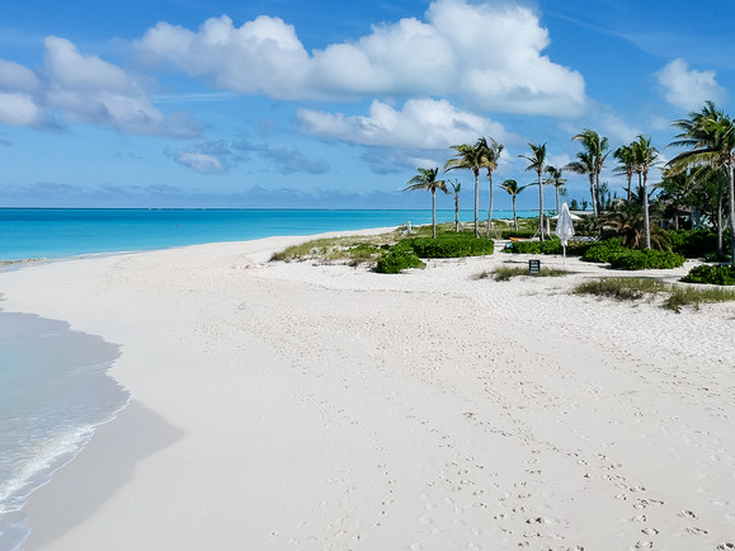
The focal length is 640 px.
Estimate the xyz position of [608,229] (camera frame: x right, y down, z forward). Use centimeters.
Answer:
(1337, -257, 3455)

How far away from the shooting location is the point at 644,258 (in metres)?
25.8

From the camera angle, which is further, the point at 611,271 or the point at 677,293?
the point at 611,271

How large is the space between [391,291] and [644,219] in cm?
1489

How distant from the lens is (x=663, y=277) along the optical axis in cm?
2284

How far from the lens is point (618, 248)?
2949cm

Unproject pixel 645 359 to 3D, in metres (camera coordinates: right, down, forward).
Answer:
(5.27, 1.59, 11.82)

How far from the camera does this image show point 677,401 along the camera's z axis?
9276 mm

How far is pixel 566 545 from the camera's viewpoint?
18.1 feet

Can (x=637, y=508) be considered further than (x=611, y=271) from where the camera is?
No

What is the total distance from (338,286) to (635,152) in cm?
1893

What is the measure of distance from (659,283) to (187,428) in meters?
14.8

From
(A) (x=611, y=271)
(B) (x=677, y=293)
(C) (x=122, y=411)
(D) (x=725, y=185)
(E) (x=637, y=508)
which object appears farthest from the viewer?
(D) (x=725, y=185)

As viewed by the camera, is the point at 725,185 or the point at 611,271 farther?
the point at 725,185

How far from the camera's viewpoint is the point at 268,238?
78127 mm

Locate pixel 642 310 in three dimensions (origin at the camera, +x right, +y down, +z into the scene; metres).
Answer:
(7.13, 0.90, 16.13)

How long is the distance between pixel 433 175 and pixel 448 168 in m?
4.91

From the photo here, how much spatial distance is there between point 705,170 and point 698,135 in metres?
6.07

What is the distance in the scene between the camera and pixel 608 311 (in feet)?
54.1

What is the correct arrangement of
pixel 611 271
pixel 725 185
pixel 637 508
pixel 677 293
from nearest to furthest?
pixel 637 508, pixel 677 293, pixel 611 271, pixel 725 185

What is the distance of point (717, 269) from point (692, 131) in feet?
29.9

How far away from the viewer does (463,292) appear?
71.3 feet

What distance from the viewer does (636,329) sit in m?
14.4
